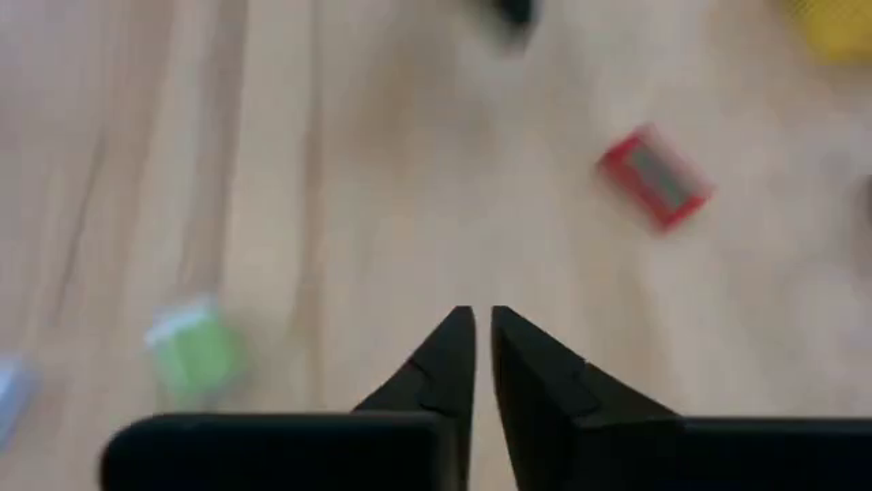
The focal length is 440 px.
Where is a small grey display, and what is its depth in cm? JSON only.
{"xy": [658, 173], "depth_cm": 28.1}
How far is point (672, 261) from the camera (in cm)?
27.3
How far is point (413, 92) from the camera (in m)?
0.296
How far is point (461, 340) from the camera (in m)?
0.083
